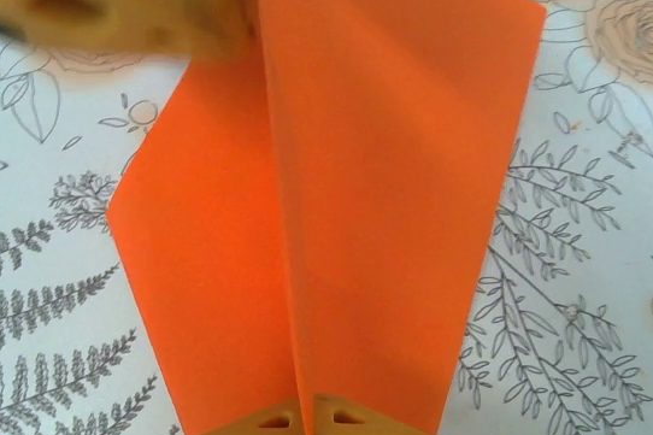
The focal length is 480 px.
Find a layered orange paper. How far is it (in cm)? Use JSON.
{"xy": [309, 194], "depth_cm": 12.5}
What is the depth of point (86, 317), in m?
0.118
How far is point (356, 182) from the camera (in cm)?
12.6
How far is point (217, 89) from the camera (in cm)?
13.7
